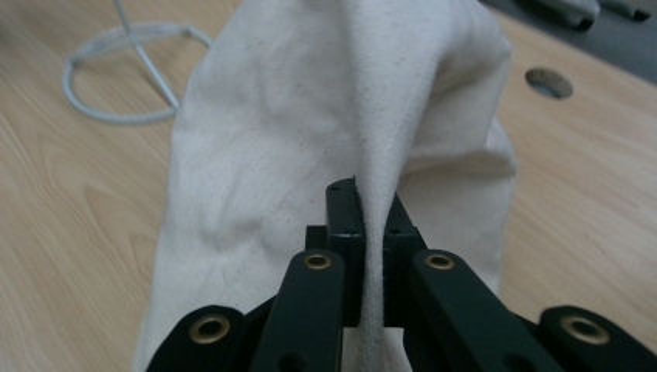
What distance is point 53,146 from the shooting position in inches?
10.15

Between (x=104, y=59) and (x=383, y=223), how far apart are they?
34.9cm

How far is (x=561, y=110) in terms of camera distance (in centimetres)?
32.6

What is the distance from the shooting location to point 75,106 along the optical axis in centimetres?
27.8

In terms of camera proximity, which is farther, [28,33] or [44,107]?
[28,33]

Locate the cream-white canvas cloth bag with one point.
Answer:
(326, 123)

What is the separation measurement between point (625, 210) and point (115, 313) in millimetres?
372

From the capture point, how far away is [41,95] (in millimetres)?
286

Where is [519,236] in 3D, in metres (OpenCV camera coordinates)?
(0.140, 0.037, 0.245)

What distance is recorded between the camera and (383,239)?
0.082m

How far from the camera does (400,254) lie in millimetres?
80

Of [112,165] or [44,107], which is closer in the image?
[112,165]

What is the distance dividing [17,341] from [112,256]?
2.35 inches

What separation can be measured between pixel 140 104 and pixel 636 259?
406 mm

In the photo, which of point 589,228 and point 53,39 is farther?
point 53,39

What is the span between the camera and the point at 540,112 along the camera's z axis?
32.2 centimetres

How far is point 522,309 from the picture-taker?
215mm

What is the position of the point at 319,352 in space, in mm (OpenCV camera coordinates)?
(-1, 24, 48)
